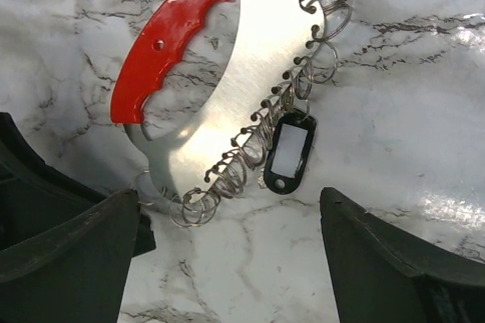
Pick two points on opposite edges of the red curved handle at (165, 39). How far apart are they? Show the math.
True size ≈ 2.9 cm
Edges: (145, 25), (184, 52)
Size in pixels = √((184 − 145)² + (52 − 25)²) = 47 px
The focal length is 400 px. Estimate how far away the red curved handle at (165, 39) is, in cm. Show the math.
Depth = focal length × true size / size in pixels = 400 × 2.9 / 47 = 24.7 cm
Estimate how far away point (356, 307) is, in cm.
10.2
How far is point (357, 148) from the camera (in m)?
0.211
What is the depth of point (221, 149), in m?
0.239
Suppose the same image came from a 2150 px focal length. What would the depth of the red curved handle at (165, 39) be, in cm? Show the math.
Depth = focal length × true size / size in pixels = 2150 × 2.9 / 47 = 132.7 cm
